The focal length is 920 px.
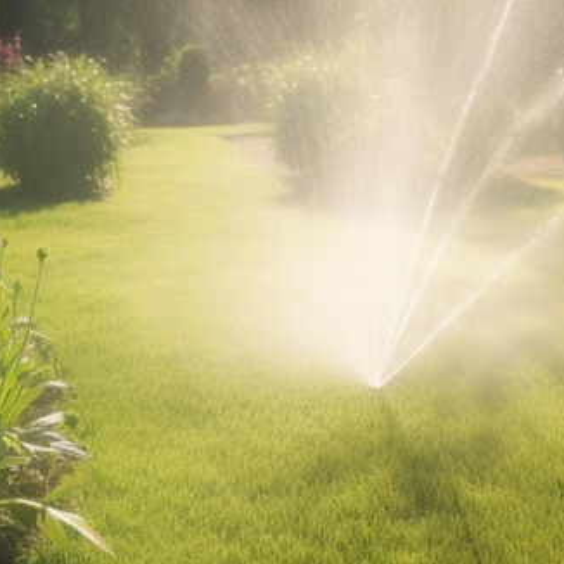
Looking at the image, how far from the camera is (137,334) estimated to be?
220 inches

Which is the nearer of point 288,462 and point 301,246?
point 288,462

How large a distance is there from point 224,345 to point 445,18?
40.9 feet

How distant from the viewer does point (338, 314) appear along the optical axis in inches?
242

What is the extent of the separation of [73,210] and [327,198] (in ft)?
9.82

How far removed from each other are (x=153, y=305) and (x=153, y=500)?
115 inches

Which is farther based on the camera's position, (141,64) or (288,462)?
(141,64)

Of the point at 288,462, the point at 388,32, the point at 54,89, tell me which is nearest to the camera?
the point at 288,462

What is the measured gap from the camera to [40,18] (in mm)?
22023

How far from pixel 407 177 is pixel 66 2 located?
59.4 feet

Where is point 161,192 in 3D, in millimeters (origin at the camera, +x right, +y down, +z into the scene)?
(-1525, -1138, 11687)

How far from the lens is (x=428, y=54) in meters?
15.9

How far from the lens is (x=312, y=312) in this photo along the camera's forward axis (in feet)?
20.2

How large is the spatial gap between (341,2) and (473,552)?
95.9 ft

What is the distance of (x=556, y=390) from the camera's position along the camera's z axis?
4652 mm

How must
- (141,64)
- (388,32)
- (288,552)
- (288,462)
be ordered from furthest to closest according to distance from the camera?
(141,64) → (388,32) → (288,462) → (288,552)

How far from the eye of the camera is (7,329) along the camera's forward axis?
154 inches

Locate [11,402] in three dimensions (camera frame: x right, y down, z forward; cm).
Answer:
(-86, 38, 302)

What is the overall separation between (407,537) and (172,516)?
83 centimetres

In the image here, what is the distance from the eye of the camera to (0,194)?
11377mm

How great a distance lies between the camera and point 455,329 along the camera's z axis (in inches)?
227

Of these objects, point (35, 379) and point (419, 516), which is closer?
point (419, 516)

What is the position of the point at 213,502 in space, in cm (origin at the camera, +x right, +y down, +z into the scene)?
(-25, 80, 345)
